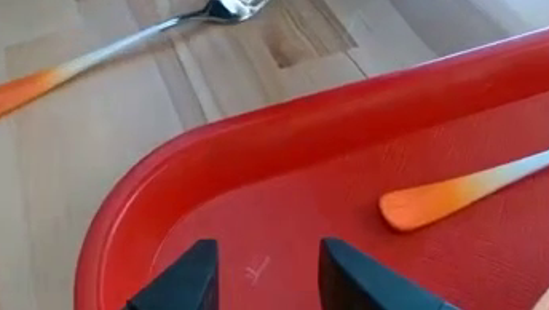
Do you think point x=249, y=13 or the tray at x=343, y=138 is closer to the camera? Answer: tray at x=343, y=138
Do you think point x=8, y=139 or point x=26, y=235 is closer to the camera? Answer: point x=26, y=235
Do you think point x=273, y=88 or point x=497, y=170 is closer to the camera? Answer: point x=497, y=170
Do you think point x=181, y=51 or point x=402, y=130 is closer to the camera? Answer: point x=402, y=130
how far between point x=402, y=130 and the tray at x=343, y=138
(Unit: centimetres) Digits only. Answer: 3
distance point x=249, y=13 and point x=181, y=51
(Unit: centimetres) Digits only. Answer: 5
